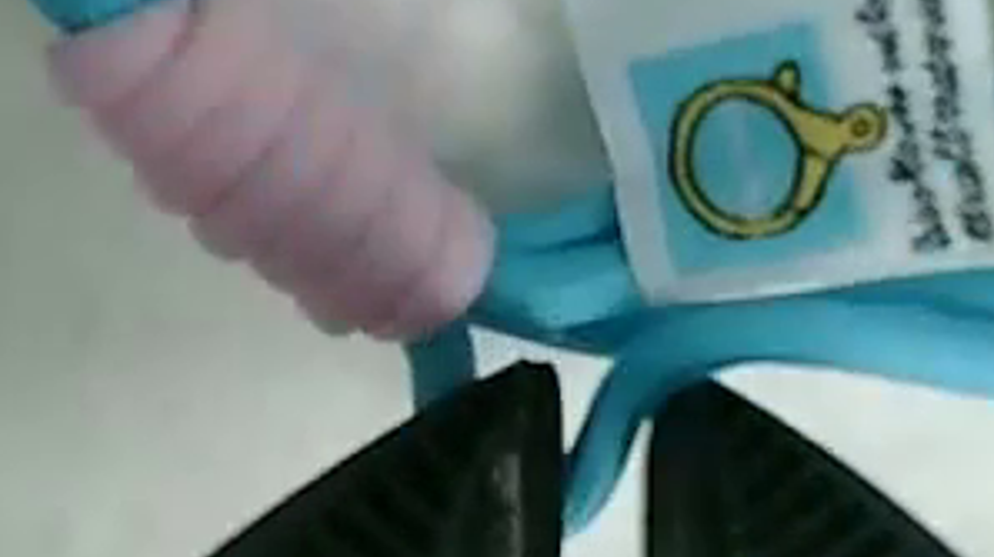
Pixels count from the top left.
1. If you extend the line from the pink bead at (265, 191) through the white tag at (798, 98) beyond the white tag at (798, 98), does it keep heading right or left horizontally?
right
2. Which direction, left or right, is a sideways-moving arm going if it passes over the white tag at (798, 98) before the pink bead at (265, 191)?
left
